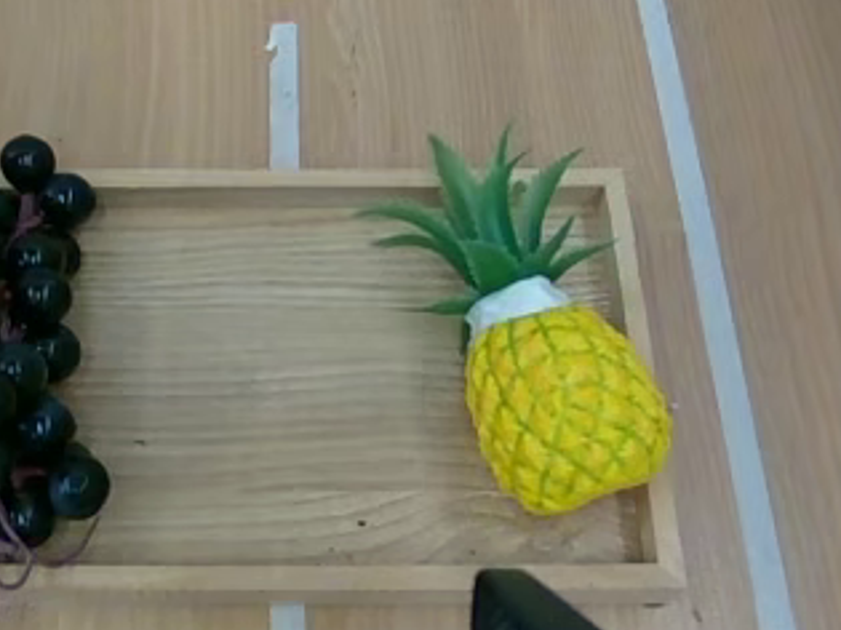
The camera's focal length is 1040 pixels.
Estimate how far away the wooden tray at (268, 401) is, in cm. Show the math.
Actual size: about 15.8 cm
Edges: (348, 174), (348, 599)
Apparent size = 599 - 174 = 425 px
Depth = focal length * actual size / apparent size = 1040 * 15.8 / 425 = 38.7 cm
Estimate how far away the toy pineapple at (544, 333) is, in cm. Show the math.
Actual size: about 12.5 cm
Edges: (449, 147), (623, 487)
Apparent size = sqrt((623 - 449)^2 + (487 - 147)^2) = 382 px
Depth = focal length * actual size / apparent size = 1040 * 12.5 / 382 = 34.0 cm
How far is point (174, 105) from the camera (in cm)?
43.9
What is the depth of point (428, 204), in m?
0.402
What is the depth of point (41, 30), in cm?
45.7
